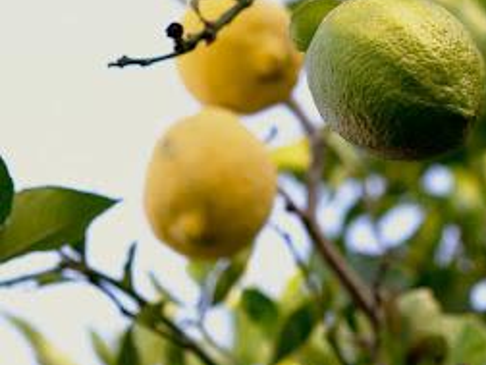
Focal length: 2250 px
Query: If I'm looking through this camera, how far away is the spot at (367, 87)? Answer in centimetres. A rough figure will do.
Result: About 82 cm.
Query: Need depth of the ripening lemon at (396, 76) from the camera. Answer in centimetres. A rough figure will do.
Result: About 82 cm.
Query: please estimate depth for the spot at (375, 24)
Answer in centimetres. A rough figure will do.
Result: About 82 cm.
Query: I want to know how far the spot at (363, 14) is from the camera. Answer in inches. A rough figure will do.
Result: About 33 in.
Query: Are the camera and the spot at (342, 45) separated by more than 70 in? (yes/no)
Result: No.
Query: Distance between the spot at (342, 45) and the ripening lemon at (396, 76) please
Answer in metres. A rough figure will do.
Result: About 0.02 m.
